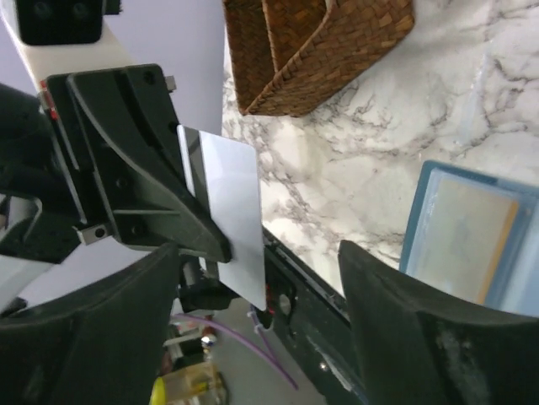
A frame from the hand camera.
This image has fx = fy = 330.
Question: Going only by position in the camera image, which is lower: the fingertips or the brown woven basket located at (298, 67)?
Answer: The fingertips

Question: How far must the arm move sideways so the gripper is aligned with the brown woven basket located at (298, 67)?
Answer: Right by 3.1 centimetres

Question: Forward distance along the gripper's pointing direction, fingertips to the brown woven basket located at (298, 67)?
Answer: Approx. 19.3 centimetres

